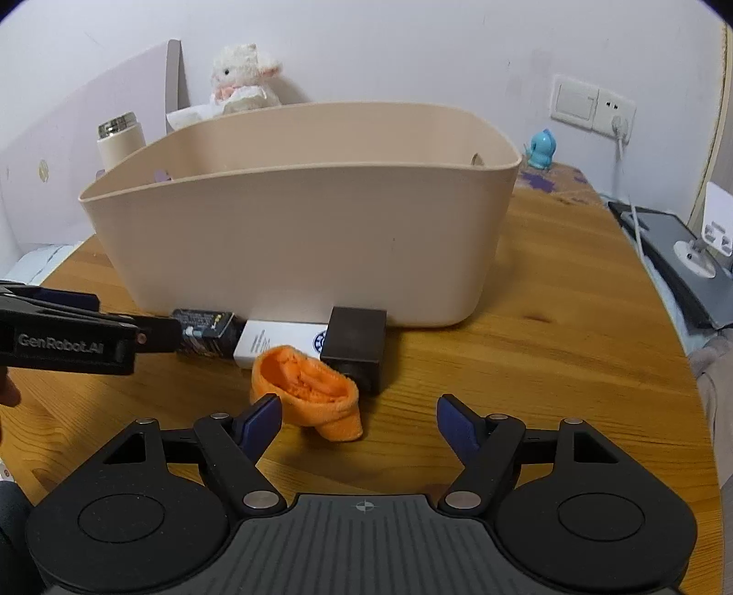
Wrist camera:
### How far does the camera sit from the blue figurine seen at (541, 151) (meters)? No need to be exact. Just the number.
0.47

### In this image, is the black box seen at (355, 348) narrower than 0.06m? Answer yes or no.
Yes.

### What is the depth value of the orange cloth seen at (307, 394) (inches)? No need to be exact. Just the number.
7

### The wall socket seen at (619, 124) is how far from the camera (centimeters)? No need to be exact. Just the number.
43

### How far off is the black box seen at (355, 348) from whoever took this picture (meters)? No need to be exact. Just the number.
0.18

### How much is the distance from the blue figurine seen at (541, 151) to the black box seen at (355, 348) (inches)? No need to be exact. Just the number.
20

